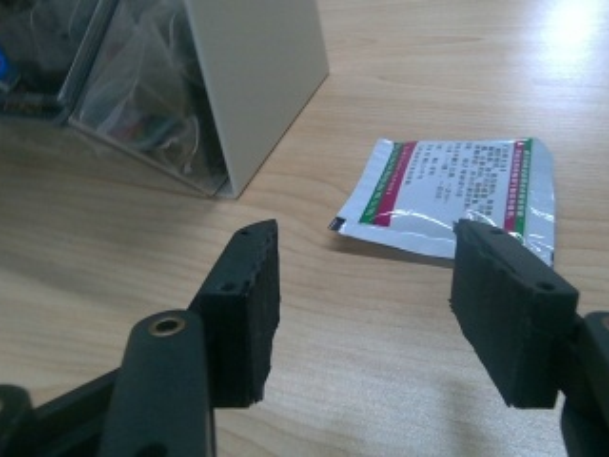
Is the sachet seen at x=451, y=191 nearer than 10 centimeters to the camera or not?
No
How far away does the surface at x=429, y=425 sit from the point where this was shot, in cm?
12.6 centimeters
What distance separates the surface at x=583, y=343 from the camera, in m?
0.062 meters
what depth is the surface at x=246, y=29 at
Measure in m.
0.196 meters
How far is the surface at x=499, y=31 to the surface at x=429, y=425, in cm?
25.8 centimeters
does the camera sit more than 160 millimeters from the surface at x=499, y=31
Yes
